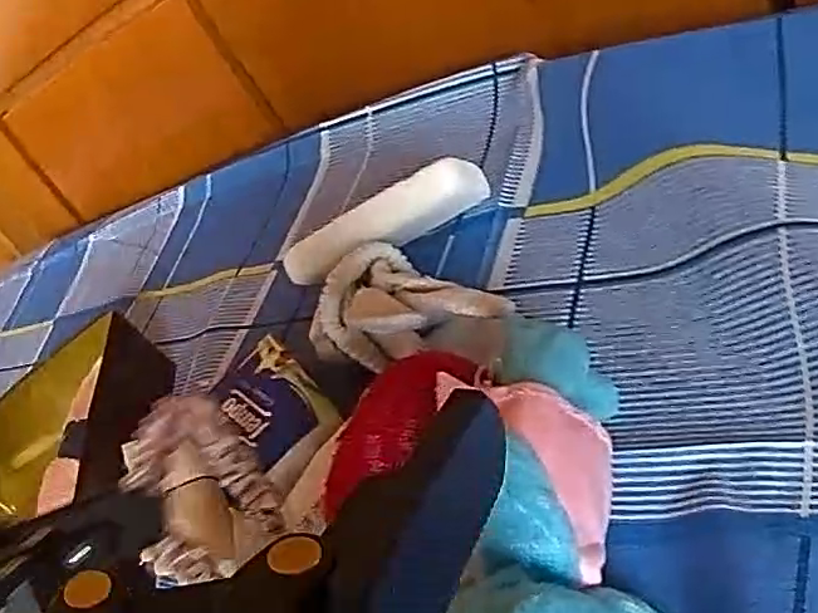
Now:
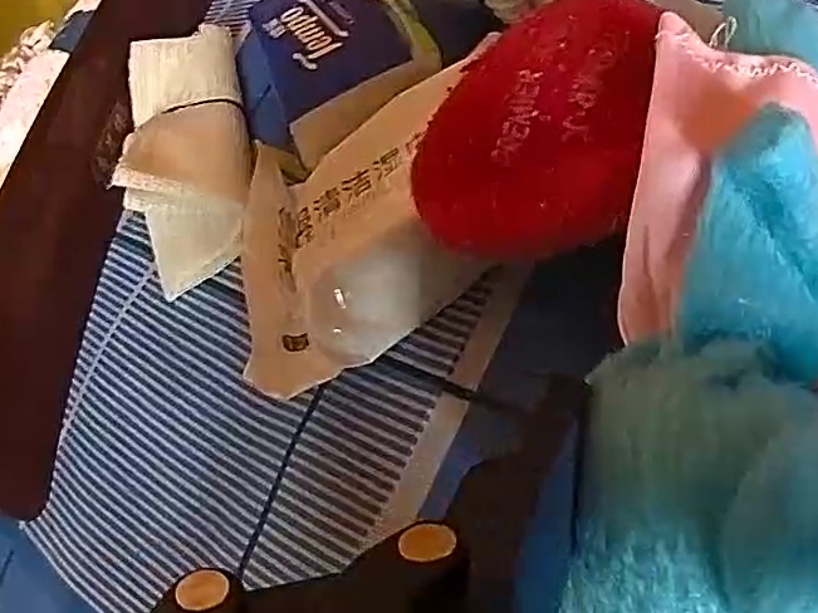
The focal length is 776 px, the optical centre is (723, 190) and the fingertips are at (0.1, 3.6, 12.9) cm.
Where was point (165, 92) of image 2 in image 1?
[158, 479]
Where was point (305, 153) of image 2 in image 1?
[266, 511]
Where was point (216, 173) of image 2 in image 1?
[212, 538]
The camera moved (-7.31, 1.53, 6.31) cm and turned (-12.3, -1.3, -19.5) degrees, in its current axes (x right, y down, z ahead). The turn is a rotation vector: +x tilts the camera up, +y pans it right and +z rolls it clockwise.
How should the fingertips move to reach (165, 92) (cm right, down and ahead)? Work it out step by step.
Match in image 1: (158, 479)
Lens distortion: too large to triangulate
Estimated depth ≈ 21.9 cm
Right of the camera ≈ -19.6 cm
Down from the camera ≈ -3.4 cm
Offset = (right, down, depth) - fingertips = (-19.6, -3.4, 21.9) - (0.1, 3.6, 12.9) = (-19.7, -7.0, 9.0) cm
Would the fingertips close on that exact spot? no
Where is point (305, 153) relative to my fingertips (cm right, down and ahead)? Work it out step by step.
Match in image 1: (266, 511)
Lens distortion: too large to triangulate
Estimated depth ≈ 20.1 cm
Right of the camera ≈ -12.1 cm
Down from the camera ≈ -1.1 cm
Offset = (right, down, depth) - fingertips = (-12.1, -1.1, 20.1) - (0.1, 3.6, 12.9) = (-12.2, -4.7, 7.2) cm
Would the fingertips close on that exact spot? no
